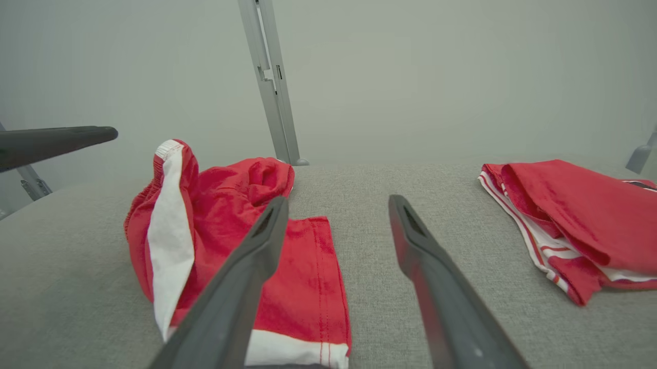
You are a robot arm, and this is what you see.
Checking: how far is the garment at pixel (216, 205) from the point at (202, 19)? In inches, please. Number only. 22.2
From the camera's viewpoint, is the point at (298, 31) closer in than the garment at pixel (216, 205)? no
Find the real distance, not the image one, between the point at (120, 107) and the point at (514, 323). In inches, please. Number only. 39.0
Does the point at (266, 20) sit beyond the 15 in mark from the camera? yes
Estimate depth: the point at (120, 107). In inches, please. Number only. 28.9
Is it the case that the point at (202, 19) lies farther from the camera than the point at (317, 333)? yes
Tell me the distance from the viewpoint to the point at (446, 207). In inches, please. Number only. 11.4
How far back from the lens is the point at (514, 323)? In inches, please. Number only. 6.9
